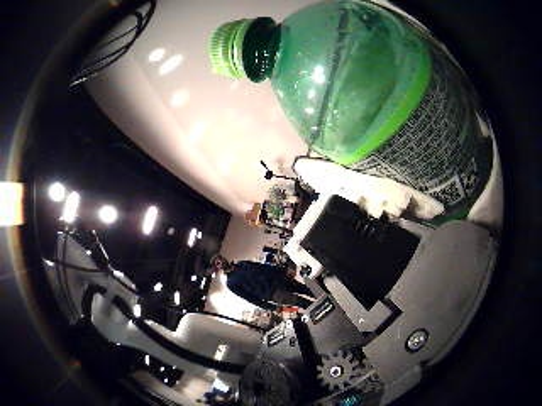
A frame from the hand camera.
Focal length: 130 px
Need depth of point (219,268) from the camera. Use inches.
59.8
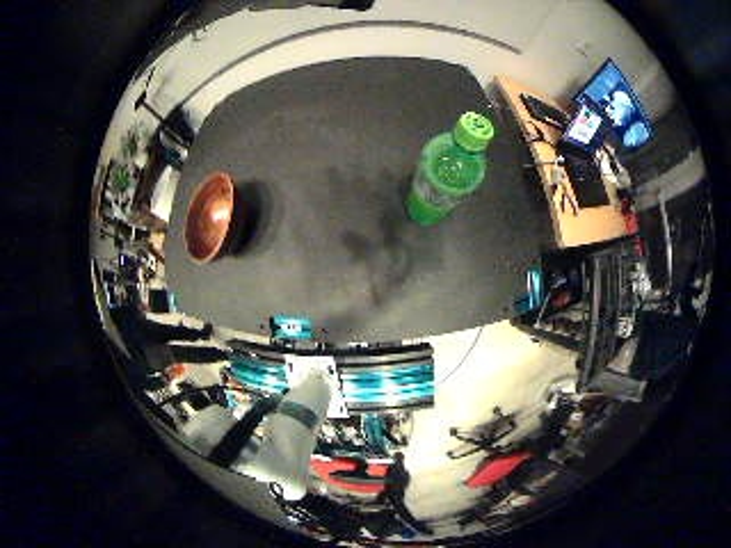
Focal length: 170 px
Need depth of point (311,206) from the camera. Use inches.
13.1
